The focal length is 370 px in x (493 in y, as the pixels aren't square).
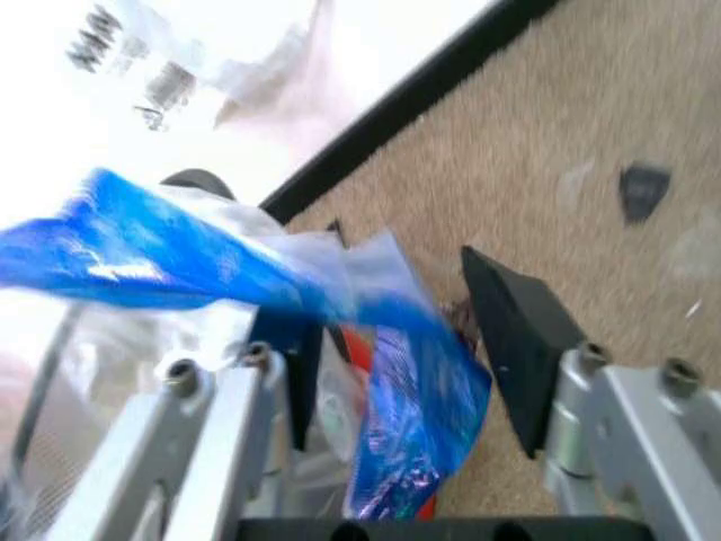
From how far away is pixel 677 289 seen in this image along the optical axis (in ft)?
0.900

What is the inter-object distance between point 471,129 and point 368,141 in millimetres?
142

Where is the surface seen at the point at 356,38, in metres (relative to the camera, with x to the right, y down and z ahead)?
(0.001, -0.205, 0.427)

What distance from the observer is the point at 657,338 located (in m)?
0.272

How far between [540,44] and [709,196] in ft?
0.728

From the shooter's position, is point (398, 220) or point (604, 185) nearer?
point (604, 185)

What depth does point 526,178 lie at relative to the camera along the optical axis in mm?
385

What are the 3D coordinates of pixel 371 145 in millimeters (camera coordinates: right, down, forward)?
(22, -136, 524)

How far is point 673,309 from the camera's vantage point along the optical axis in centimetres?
27.2

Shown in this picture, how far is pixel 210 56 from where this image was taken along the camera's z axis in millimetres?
329

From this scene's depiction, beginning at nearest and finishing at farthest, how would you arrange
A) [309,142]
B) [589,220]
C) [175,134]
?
[589,220], [175,134], [309,142]

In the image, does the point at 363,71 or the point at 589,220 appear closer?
the point at 589,220

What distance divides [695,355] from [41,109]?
67.6 cm

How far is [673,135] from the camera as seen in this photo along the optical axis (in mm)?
314

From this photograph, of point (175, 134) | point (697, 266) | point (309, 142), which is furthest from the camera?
point (309, 142)

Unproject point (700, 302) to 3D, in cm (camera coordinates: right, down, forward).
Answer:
(25.3, 1.7, 26.4)

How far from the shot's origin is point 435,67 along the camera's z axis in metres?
0.459

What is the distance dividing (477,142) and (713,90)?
20.6 cm

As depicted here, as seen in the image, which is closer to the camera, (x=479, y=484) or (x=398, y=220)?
(x=479, y=484)

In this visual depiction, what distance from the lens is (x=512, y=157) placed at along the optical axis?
1.330ft

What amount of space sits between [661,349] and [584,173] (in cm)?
14.2

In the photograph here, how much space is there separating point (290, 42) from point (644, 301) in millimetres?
351

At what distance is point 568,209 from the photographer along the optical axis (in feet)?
1.138
